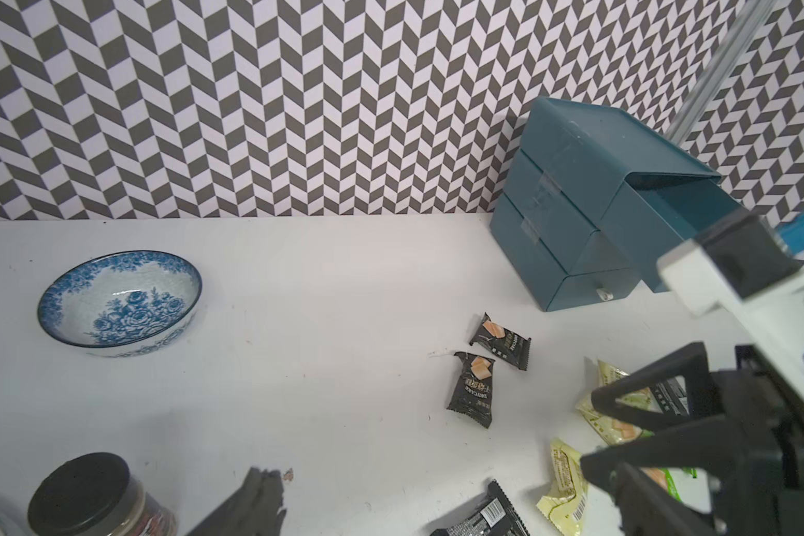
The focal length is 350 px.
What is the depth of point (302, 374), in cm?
39.0
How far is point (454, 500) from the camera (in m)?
0.34
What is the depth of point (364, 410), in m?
0.38
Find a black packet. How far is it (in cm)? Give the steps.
Position in the image: (499, 339)
Edge pixels: (477, 328), (528, 354)
Span in the image = √((528 - 477)² + (354 - 328)²) = 57 px
Actual span ≈ 7.5 cm
Distance from the camera = focal length × actual span / span in the image = 350 × 7.5 / 57 = 46.1 cm
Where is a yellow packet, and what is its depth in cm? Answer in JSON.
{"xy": [561, 505], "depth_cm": 34.5}
